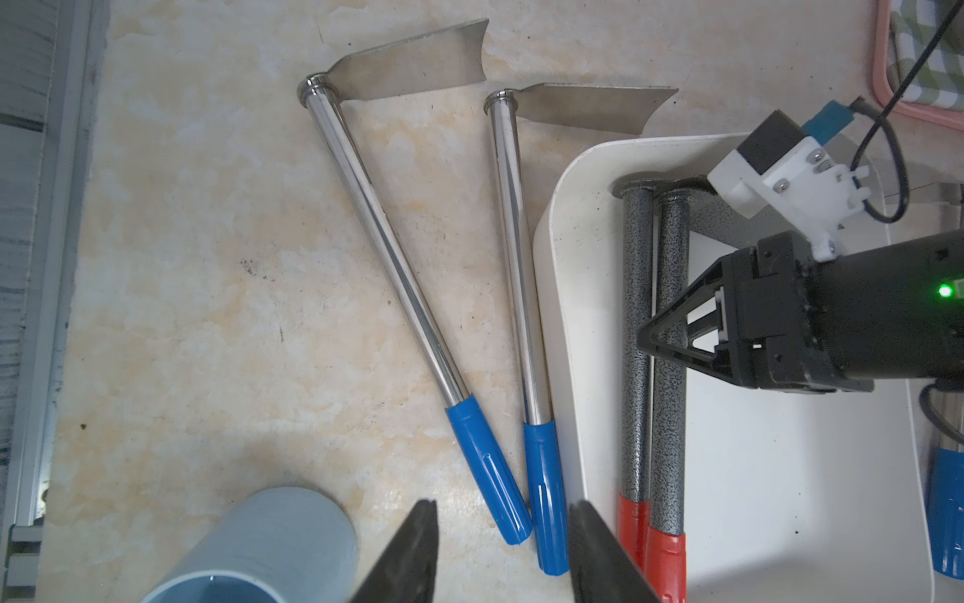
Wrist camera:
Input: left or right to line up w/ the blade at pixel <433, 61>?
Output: Left.
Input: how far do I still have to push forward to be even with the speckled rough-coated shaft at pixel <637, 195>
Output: Approx. 19.0 cm.
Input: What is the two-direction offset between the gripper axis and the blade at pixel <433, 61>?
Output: 4.0 cm to the left; 12.9 cm up.
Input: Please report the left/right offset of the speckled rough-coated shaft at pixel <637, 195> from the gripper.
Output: 10.8 cm to the right.
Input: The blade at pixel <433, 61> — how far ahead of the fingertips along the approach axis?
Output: Approx. 23.6 cm.
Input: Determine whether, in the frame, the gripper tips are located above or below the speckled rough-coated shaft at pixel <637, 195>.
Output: Below.
